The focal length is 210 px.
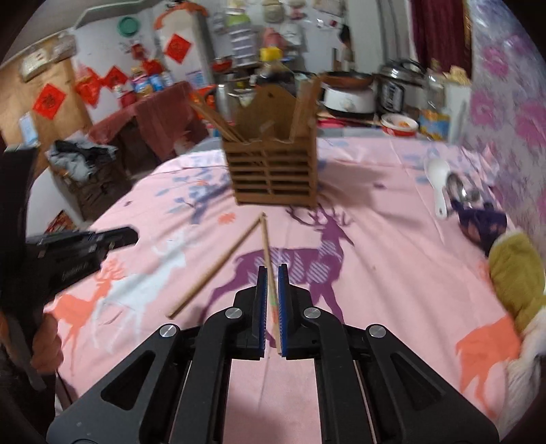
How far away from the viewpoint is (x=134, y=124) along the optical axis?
1.381m

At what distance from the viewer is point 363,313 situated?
0.186 meters

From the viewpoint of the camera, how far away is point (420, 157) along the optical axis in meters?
0.424

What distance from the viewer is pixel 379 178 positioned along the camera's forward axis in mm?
380

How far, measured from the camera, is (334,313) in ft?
0.635

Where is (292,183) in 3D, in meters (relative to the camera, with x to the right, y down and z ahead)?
(0.031, -0.054, 0.328)

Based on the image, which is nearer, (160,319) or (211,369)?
(211,369)

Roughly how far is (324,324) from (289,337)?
0.014m

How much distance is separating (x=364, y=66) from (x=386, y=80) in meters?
1.423

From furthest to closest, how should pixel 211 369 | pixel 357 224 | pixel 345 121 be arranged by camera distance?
pixel 345 121 → pixel 357 224 → pixel 211 369

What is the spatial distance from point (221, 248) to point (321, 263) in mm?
142

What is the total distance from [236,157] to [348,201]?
0.196m

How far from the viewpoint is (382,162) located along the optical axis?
1.407 ft

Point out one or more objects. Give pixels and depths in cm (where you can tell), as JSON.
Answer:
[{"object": "plain chopstick", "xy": [218, 266], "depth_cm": 26.7}, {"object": "metal spoon", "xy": [458, 190]}, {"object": "white spoon", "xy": [438, 180], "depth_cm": 33.2}, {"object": "dark cloth", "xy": [484, 225]}, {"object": "yellow towel", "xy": [515, 273]}, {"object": "slatted wooden holder", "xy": [274, 174], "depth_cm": 32.7}]

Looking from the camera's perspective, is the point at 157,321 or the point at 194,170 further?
the point at 194,170

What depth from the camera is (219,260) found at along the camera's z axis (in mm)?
277

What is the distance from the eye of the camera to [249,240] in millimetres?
300

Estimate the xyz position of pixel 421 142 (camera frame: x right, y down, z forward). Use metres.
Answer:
(0.419, -0.215, 0.458)
